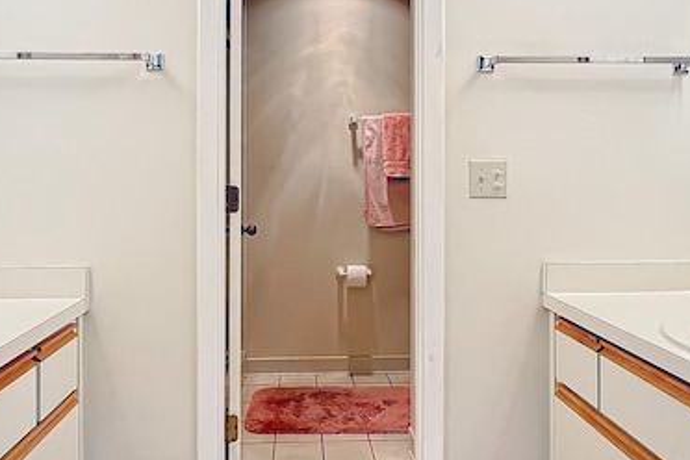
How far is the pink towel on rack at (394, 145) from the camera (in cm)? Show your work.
Edges: (396, 113), (396, 178)
Actual span ≈ 34.0 cm
Span in pixels = 178 − 113 = 65 px
Focal length ≈ 620 px
Depth = focal length × actual span ÷ span in pixels = 620 × 34.0 ÷ 65 = 324.3 cm
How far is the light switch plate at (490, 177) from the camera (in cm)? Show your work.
Edges: (490, 160), (490, 199)
Actual span ≈ 11.4 cm
Span in pixels = 199 − 160 = 39 px
Depth = focal length × actual span ÷ span in pixels = 620 × 11.4 ÷ 39 = 181.2 cm
